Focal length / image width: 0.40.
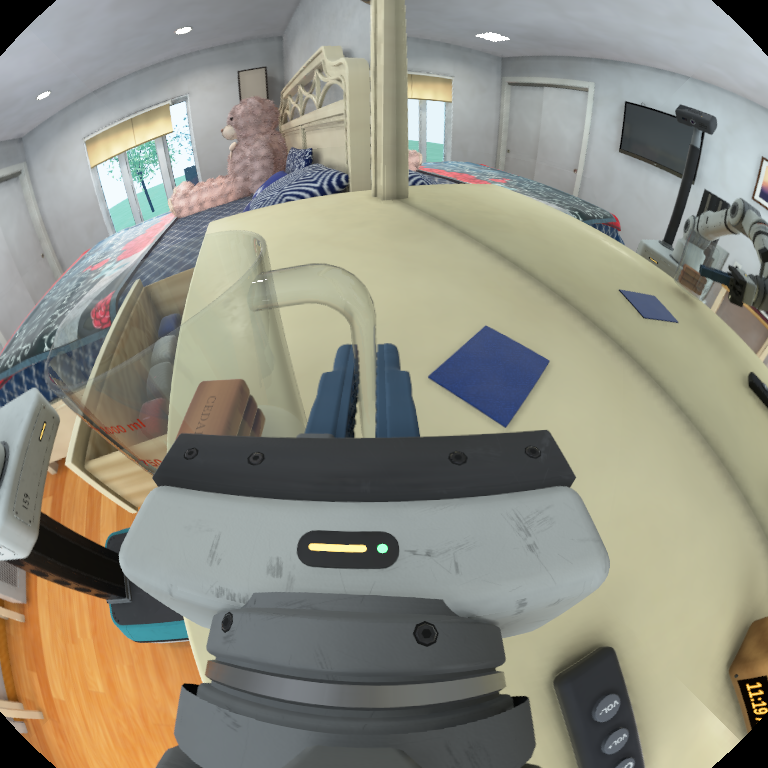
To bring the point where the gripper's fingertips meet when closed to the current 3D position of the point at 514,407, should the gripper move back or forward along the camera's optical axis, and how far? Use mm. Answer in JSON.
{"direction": "forward", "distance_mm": 103}

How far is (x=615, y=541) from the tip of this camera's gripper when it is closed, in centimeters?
24.3

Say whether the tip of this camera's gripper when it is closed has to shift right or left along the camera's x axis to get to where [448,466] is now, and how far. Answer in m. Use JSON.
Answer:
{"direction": "right", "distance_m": 0.024}

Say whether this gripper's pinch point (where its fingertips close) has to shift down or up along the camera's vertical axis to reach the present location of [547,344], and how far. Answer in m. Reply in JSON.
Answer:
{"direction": "up", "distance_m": 0.036}

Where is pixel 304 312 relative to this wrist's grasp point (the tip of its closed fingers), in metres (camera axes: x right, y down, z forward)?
(-0.093, -0.079, 0.209)

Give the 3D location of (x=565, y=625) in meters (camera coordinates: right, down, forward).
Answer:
(0.126, 0.168, 0.137)

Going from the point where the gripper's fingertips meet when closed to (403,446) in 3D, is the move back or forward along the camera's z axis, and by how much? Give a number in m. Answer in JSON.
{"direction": "back", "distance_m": 0.088}

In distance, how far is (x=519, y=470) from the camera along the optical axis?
6.7cm

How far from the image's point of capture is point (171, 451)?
71 millimetres

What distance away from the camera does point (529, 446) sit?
0.240 ft

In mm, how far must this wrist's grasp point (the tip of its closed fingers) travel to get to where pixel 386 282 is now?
293

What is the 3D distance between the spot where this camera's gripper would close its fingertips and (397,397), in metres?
0.053

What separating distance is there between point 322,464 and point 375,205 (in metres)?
0.840

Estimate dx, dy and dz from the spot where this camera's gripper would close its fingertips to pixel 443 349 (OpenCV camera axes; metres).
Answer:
(0.073, -0.025, 0.161)

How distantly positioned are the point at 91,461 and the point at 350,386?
0.518 meters

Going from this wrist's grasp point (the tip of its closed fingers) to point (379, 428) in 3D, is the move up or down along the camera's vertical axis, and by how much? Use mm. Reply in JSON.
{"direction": "down", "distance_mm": 28}

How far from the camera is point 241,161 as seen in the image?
63.84 inches

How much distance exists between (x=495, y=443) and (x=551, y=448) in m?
0.016

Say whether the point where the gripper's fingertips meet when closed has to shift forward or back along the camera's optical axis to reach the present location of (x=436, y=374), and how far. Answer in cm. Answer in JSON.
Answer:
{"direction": "forward", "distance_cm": 13.1}

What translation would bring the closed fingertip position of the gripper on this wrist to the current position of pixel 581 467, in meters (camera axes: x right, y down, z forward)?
(0.183, 0.087, 0.060)
